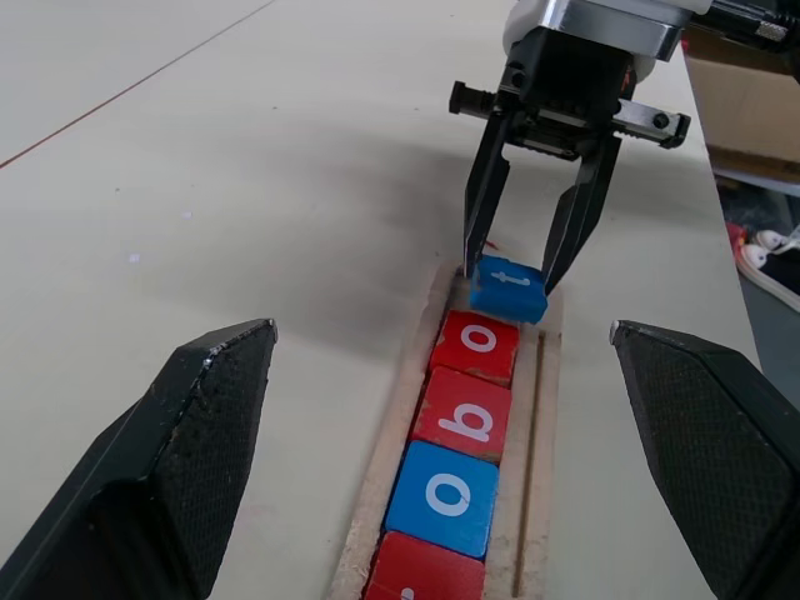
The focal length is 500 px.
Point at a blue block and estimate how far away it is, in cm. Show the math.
Position in the image: (443, 500)
Endpoints: (398, 483), (492, 513)
Size in pixels = √((492 - 398)² + (513 - 483)²) = 99 px
Physical size ≈ 2.9 cm
Depth = focal length · physical size / size in pixels = 500 · 2.9 / 99 = 14.6 cm
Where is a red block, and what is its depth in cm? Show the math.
Position in the image: (415, 569)
Endpoints: (375, 566), (483, 566)
Size in pixels = 483 - 375 = 108 px
Physical size ≈ 2.9 cm
Depth = focal length · physical size / size in pixels = 500 · 2.9 / 108 = 13.4 cm
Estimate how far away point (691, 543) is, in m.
0.075
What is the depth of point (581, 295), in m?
0.227
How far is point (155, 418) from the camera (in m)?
0.064
